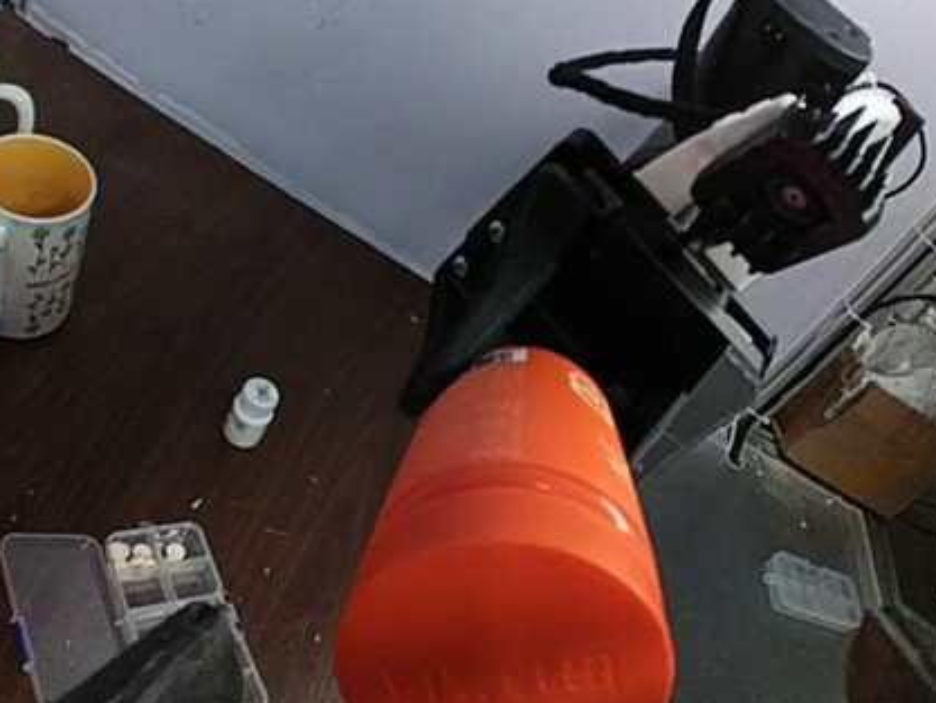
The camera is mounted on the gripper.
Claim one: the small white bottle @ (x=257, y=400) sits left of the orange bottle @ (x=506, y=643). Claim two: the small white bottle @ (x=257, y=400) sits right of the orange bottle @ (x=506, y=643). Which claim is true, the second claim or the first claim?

the first claim

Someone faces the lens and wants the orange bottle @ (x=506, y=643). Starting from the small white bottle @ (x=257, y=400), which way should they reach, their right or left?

left

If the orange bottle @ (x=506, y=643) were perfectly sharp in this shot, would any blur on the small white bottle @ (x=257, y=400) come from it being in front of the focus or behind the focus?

behind the focus

